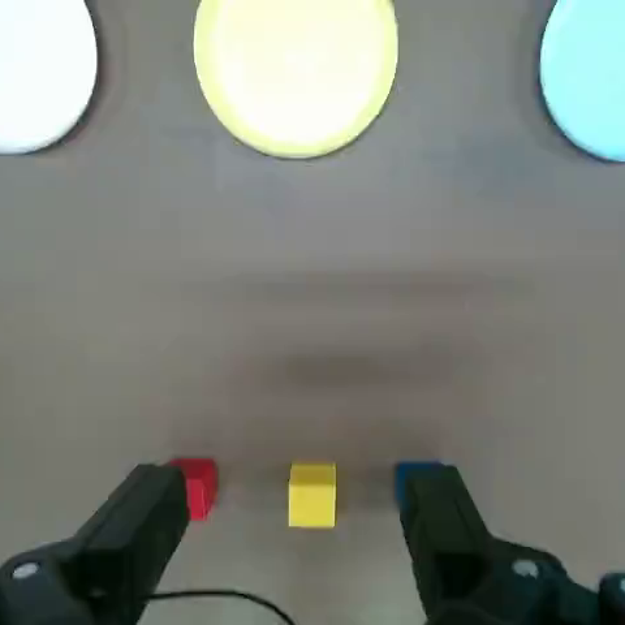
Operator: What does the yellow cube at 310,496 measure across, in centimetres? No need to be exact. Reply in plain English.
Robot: The physical width of the yellow cube at 310,496 comes out to 5 centimetres.
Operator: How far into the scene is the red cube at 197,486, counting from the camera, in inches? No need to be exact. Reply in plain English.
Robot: The red cube at 197,486 lies at roughly 20 inches from the camera.
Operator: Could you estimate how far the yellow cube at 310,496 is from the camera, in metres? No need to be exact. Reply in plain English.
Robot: The yellow cube at 310,496 has a depth from the camera of 0.52 metres.
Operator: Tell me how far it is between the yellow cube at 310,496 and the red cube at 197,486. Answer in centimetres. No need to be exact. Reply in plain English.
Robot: Between the yellow cube at 310,496 and the red cube at 197,486, the distance is 12 centimetres.
